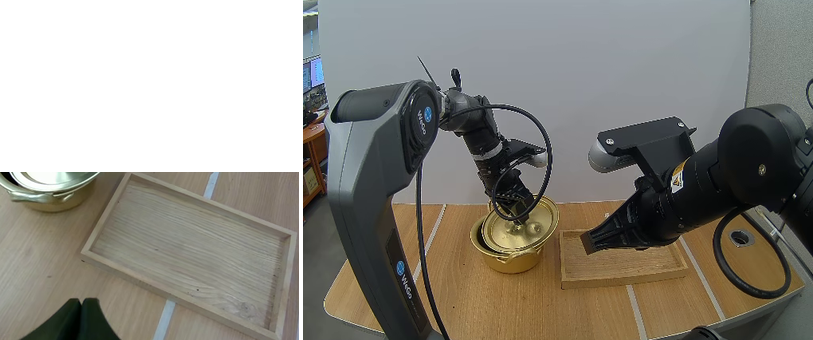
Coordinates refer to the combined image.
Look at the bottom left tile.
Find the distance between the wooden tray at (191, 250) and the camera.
Roughly 0.360 metres.
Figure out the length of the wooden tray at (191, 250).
Roughly 0.260 metres.
